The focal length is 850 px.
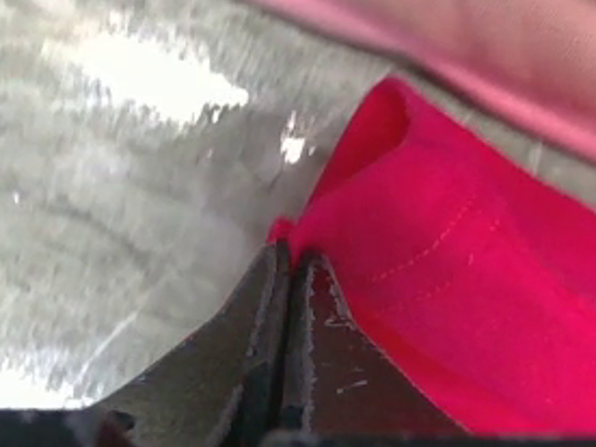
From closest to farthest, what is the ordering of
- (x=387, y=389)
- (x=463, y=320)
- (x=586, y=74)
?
(x=387, y=389)
(x=586, y=74)
(x=463, y=320)

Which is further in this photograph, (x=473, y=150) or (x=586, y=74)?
(x=473, y=150)

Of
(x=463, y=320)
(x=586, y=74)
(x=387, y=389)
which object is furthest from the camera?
(x=463, y=320)

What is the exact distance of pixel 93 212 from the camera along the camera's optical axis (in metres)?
0.193

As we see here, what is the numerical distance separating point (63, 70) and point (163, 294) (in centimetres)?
5.5

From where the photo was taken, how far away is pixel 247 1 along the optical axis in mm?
192

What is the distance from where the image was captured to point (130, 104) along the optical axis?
19.1 cm

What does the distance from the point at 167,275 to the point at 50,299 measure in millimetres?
26

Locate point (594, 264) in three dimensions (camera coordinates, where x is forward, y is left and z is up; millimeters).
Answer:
(194, -69, -9)

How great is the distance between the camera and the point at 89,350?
0.195m

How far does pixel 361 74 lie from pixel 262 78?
0.91 inches

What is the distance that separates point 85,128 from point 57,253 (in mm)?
29

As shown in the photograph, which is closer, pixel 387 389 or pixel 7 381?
pixel 387 389

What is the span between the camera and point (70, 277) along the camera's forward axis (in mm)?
194

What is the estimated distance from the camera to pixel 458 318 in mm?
184

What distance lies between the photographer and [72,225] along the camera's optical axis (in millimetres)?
193

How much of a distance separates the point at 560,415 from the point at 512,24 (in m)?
0.088

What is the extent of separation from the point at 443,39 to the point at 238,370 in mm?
95

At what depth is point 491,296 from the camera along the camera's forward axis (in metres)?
0.186

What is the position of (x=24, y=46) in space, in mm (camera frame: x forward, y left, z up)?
(188, 61, 40)

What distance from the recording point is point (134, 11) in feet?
0.622

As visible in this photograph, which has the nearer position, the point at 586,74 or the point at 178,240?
the point at 586,74

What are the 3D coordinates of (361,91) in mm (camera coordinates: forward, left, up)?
(196, -15, 31)
